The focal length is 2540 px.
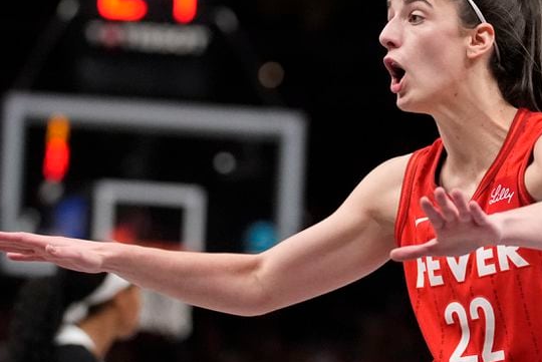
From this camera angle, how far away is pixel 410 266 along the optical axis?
582cm

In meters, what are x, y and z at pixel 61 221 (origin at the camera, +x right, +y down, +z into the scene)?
(-1.33, 0.25, 16.12)

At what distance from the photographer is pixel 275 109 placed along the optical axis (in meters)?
16.7

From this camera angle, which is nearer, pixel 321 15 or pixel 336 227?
pixel 336 227

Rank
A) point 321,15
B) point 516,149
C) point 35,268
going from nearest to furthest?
point 516,149
point 35,268
point 321,15

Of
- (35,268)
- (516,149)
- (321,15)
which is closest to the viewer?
(516,149)

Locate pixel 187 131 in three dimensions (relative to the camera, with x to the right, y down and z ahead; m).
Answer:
(-0.54, -0.32, 16.33)

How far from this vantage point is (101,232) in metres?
16.1

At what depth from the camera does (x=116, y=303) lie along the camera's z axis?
946 cm

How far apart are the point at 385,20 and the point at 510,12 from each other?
16036 millimetres

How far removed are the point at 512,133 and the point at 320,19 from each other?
1661 cm

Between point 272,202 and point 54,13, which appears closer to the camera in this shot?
point 272,202

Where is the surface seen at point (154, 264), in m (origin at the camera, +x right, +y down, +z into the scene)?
(-0.27, 0.19, 5.81)

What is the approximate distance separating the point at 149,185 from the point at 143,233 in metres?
0.36

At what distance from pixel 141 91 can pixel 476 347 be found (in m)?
10.9

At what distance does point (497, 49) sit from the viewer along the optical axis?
19.2 feet

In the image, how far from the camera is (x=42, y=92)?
649 inches

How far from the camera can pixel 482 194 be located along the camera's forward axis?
5.51 m

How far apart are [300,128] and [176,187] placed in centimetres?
88

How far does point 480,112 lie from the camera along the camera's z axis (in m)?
5.74

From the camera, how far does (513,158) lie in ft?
18.0

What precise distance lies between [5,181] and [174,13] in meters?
1.51

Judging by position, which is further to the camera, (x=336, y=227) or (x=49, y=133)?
(x=49, y=133)
